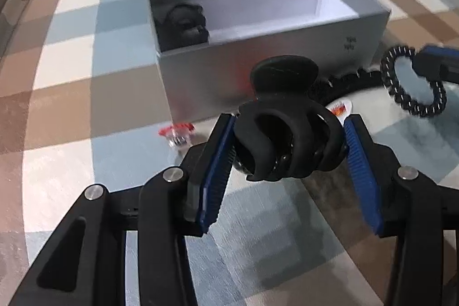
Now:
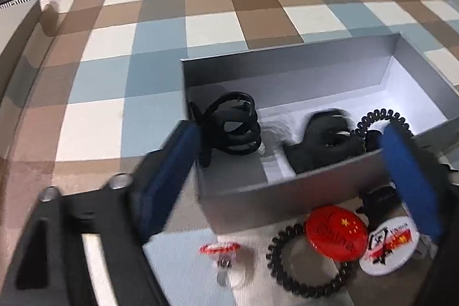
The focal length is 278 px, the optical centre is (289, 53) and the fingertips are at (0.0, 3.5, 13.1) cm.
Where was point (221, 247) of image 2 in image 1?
[177, 127]
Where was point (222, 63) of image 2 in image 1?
out of view
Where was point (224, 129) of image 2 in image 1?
[177, 25]
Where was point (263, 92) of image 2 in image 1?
[212, 13]
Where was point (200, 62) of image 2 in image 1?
out of view
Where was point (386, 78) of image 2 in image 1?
[319, 8]
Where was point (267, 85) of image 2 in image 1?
[215, 6]
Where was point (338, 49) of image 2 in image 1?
out of view
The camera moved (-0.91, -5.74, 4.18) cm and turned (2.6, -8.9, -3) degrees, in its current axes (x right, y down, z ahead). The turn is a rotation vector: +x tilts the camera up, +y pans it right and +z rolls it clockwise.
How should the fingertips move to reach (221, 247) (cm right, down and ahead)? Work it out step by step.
In image 1: (177, 127)
Lens distortion: too large to triangulate
Depth ~ 12.2 cm
Right of the camera ~ -3.8 cm
Down from the camera ~ 10.7 cm
From the fingertips = (right, down, depth) - fingertips = (-3.8, 10.7, 12.2) - (0.0, 3.5, 13.1) = (-3.8, 7.2, -0.9) cm
Between the fingers? no
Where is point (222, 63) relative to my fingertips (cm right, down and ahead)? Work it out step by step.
In image 1: out of view, so can't triangulate
Depth ~ 18.3 cm
Right of the camera = (x - centre x) * depth / focal length = (222 - 289) * 18.3 / 278 = -4.4 cm
Down from the camera = (y - centre y) * depth / focal length = (63 - 53) * 18.3 / 278 = 0.7 cm
From the fingertips = (right, down, depth) - fingertips = (-4.4, 0.7, 18.3) - (0.0, 3.5, 13.1) = (-4.4, -2.8, 5.2) cm
Between the fingers? no
